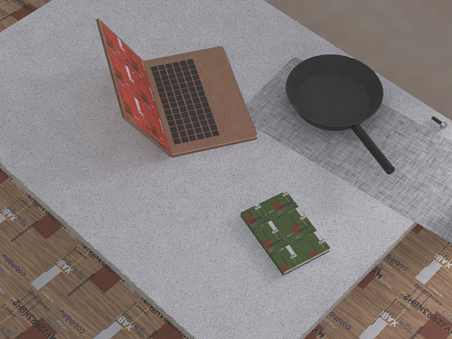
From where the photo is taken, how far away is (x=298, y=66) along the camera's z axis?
215.5cm

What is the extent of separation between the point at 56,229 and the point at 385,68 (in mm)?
1178

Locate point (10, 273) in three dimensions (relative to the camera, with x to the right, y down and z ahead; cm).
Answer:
(-67.5, 32.7, 269.3)

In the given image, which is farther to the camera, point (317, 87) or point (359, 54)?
point (359, 54)

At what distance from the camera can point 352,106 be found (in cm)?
212.8

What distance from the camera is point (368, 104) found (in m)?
2.13

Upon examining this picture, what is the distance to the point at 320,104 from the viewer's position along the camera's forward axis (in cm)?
213.0

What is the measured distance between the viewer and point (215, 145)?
2.04m

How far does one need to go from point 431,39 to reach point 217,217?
3.154 ft

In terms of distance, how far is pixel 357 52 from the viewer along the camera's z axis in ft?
9.07

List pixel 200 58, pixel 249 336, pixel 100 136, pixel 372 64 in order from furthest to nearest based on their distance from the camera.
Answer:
pixel 372 64 > pixel 200 58 > pixel 100 136 > pixel 249 336

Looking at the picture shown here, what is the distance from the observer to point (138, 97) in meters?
2.02

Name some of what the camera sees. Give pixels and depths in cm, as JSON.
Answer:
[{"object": "laptop", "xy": [179, 97], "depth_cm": 213.0}, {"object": "book", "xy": [284, 232], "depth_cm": 189.0}]

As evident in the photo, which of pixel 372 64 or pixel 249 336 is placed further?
pixel 372 64

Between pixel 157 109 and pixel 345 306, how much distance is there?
37.19 inches

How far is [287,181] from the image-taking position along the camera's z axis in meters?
1.99

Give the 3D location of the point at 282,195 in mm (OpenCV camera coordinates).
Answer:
(129, 60, 1950)

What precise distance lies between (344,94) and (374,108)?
0.322 feet
